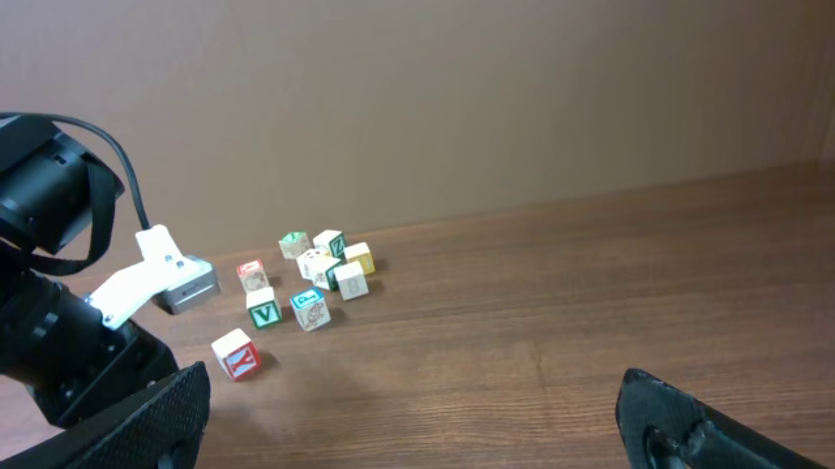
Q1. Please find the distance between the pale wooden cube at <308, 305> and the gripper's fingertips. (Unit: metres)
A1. 0.355 metres

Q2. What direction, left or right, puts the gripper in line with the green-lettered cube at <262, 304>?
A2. left

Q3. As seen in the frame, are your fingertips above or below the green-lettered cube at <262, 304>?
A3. below

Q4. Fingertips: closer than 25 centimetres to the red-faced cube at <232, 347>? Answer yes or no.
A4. no

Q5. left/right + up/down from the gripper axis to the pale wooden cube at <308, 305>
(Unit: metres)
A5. 0.109 metres left / 0.174 metres down

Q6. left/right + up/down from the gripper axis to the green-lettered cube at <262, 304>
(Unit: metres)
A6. 0.164 metres left / 0.186 metres down

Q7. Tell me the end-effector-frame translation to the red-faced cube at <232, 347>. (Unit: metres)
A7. 0.165 metres left / 0.181 metres down / 0.232 metres forward

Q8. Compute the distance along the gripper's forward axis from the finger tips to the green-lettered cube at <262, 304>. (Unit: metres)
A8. 0.308 metres

